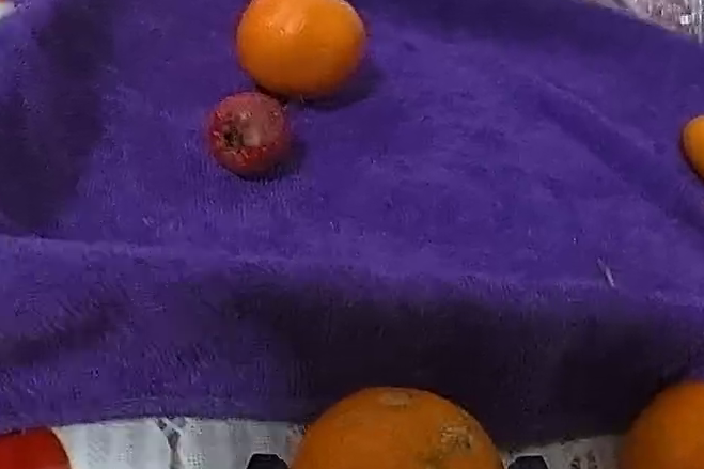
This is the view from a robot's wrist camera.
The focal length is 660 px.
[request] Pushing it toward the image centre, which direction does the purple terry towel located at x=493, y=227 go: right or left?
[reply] left
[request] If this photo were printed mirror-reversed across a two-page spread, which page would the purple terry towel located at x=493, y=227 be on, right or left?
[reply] left
